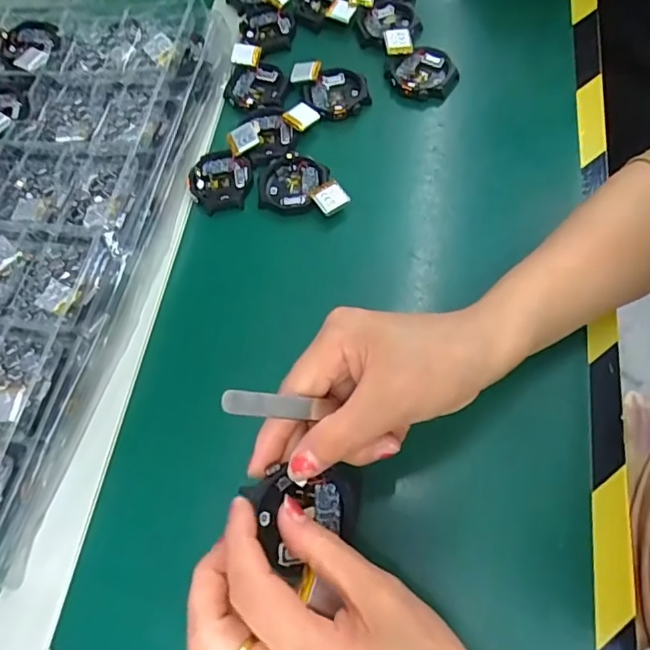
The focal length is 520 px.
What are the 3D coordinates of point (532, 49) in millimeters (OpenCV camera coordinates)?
(183, -243, 460)

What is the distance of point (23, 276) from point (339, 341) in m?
0.244

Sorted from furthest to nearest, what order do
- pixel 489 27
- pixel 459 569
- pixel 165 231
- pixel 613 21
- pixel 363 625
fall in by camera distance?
1. pixel 613 21
2. pixel 489 27
3. pixel 165 231
4. pixel 459 569
5. pixel 363 625

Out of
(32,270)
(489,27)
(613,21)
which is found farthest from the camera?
(613,21)

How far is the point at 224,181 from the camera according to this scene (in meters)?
0.405

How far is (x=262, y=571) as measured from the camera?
19.3cm

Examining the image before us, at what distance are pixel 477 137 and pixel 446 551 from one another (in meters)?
0.304

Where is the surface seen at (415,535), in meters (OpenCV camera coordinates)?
(0.051, 0.117, 0.290)

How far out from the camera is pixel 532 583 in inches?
10.99

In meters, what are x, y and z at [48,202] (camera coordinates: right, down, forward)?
(-0.200, -0.088, 0.376)

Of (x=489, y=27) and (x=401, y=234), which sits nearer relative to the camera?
(x=401, y=234)

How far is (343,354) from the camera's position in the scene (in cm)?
23.4

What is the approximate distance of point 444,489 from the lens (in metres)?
0.295

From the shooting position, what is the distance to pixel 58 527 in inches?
12.25

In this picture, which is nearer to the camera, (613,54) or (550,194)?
(550,194)

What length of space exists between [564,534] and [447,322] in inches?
5.58

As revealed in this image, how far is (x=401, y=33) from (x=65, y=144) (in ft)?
0.919

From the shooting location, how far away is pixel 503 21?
459mm

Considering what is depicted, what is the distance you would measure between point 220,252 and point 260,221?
4.0cm

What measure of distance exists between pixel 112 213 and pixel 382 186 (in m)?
0.193

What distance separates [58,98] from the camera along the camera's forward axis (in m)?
0.418

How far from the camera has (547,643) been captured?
266 mm

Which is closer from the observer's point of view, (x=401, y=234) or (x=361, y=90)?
(x=401, y=234)
